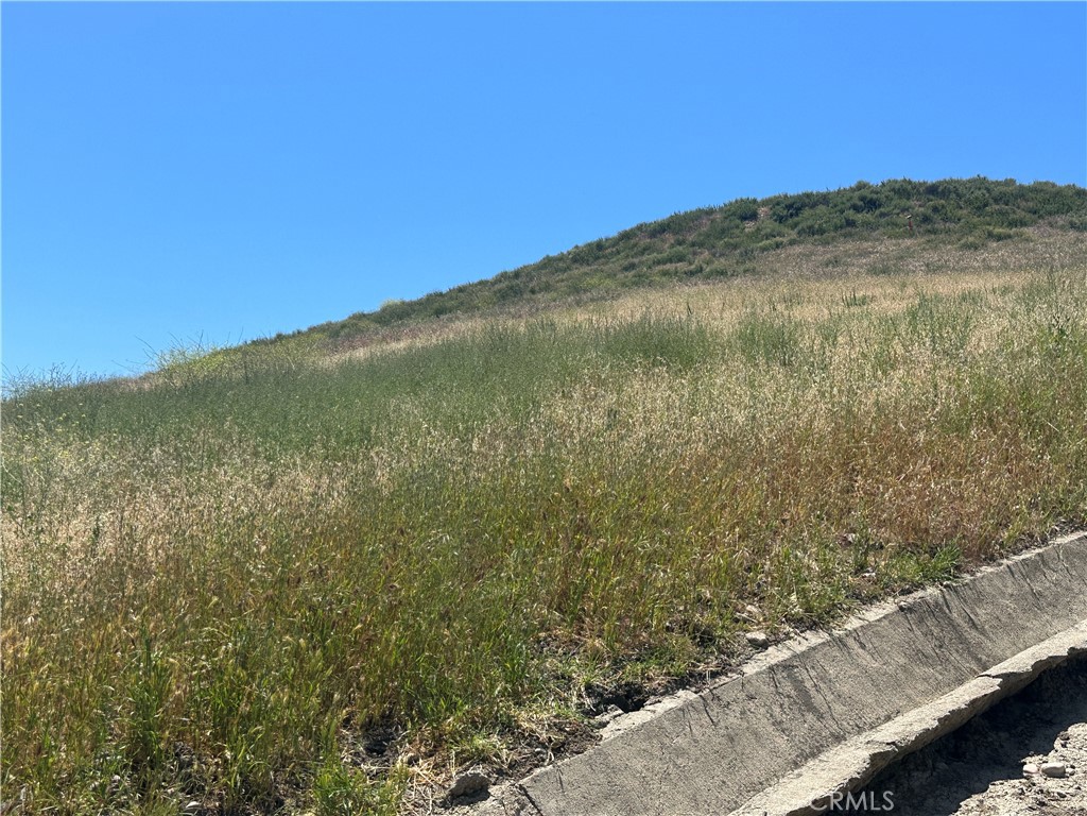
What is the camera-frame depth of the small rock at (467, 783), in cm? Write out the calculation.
Edge pixels: (448, 789), (491, 782)
Physical size across the line of sight ≈ 16.1 cm
Size in pixels = √((491 − 448)² + (789 − 782)²) = 44 px
Focal length ≈ 860 px
Distance = focal length × physical size ÷ size in pixels = 860 × 16.1 ÷ 44 = 314.7 cm
